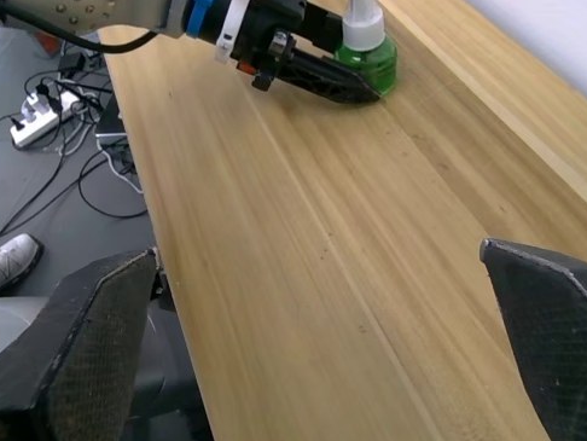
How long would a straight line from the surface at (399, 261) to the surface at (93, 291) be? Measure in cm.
Around 24.8cm.
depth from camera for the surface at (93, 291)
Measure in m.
The depth is 0.075m.
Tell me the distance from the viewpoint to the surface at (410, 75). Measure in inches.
Somewhere near 15.0in.
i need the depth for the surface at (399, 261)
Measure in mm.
The depth is 302mm.
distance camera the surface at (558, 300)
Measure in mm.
About 78mm from the camera.
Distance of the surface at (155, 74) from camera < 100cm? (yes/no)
Yes.
